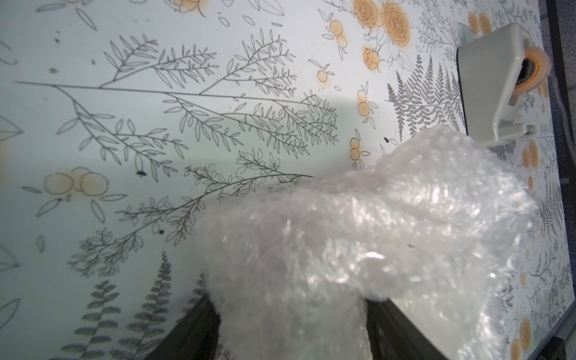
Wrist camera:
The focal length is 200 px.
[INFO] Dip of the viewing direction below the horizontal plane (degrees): 63
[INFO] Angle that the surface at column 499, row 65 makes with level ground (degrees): 90
